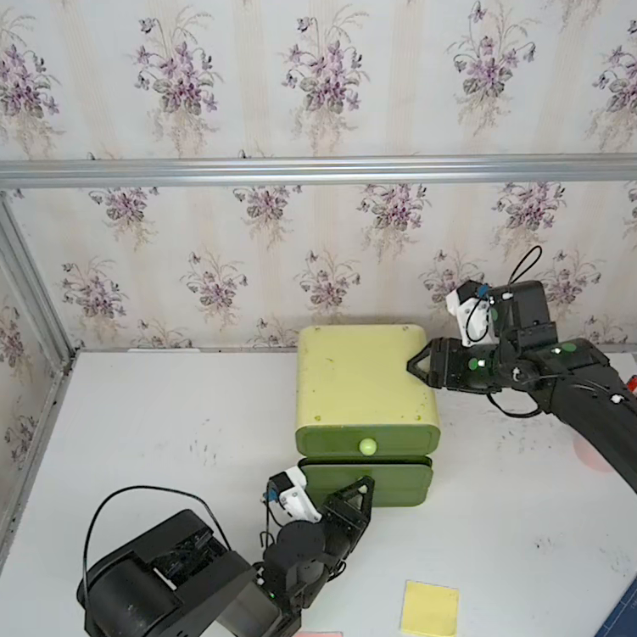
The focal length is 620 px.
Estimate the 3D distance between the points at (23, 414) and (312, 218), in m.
0.63
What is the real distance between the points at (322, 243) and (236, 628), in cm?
69.7
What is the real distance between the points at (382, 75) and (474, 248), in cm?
34.4
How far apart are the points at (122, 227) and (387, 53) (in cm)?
51.5
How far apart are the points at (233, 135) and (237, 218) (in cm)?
14.2
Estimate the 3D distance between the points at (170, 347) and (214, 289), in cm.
17.2
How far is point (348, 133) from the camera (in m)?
0.95
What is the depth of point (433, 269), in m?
1.15
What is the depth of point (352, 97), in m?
0.92
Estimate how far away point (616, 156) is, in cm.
98.1
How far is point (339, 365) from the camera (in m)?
0.89
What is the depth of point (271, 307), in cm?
119.3
